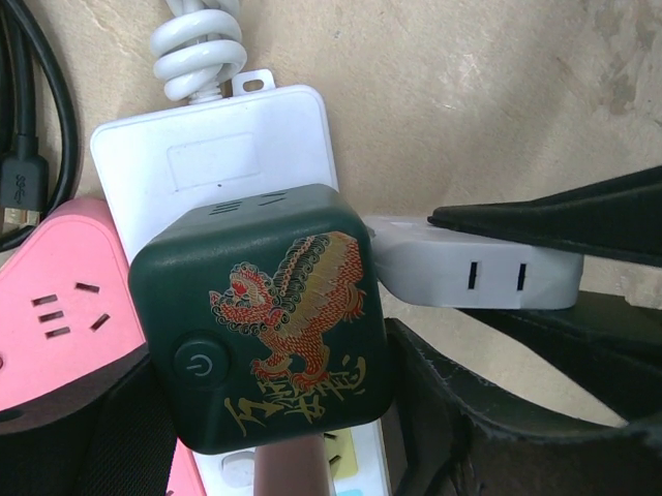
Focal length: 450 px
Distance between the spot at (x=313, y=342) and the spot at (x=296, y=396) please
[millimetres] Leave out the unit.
15

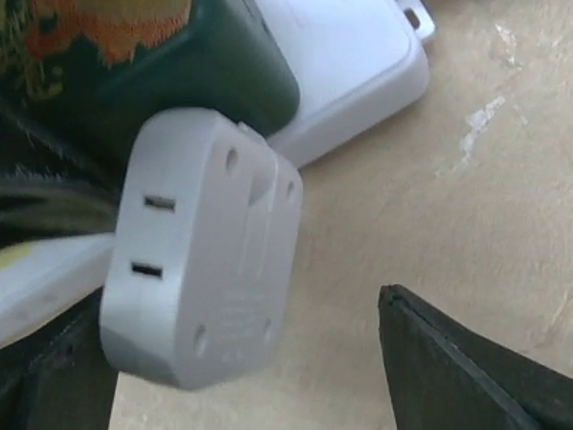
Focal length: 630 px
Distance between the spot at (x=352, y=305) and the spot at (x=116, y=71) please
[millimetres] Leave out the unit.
110

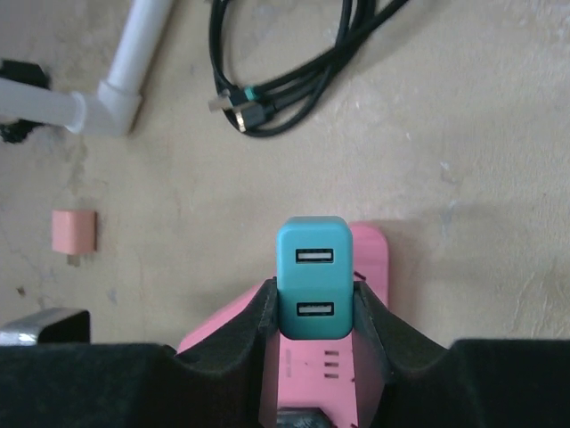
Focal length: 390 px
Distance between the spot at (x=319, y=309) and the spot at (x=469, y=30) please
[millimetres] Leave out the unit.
170

